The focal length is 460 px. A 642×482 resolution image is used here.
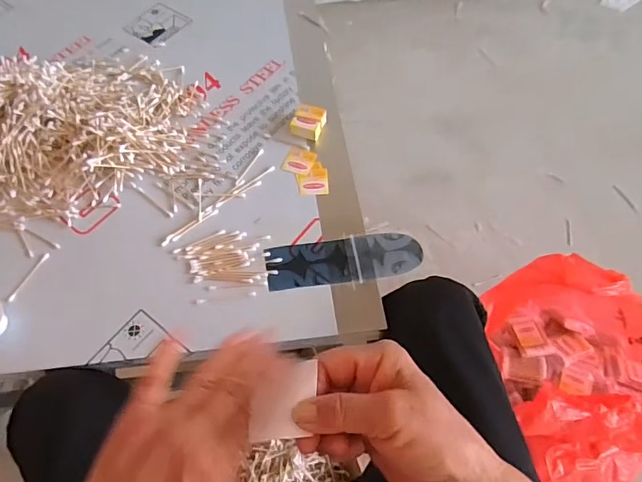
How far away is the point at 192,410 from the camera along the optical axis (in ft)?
0.907

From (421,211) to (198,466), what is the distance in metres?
0.983

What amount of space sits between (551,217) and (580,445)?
536 mm

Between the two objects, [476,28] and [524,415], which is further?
[476,28]

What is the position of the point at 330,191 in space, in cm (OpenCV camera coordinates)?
(1.1, -6.7, 62.4)

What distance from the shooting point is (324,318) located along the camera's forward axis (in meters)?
0.533

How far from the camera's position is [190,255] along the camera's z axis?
567 millimetres

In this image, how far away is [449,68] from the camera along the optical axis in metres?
1.423

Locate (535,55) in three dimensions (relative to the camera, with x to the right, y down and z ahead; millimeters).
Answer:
(635, -553, 1421)

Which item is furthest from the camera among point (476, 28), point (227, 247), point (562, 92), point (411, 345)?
point (476, 28)

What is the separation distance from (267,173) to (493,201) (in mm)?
714

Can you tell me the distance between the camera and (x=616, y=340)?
0.889 metres

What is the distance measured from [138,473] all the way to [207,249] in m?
0.349

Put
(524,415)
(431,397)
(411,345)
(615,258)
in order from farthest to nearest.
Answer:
(615,258)
(524,415)
(411,345)
(431,397)

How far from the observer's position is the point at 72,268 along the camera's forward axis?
1.823 ft

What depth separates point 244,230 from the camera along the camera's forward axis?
591mm

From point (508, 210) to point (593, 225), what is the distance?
247 millimetres

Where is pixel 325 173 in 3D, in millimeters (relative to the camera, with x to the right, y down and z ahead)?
(4, -94, 638)

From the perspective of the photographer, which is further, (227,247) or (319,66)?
(319,66)

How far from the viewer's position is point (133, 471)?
0.816 ft

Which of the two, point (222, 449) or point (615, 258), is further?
point (615, 258)

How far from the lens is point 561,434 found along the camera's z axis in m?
0.755
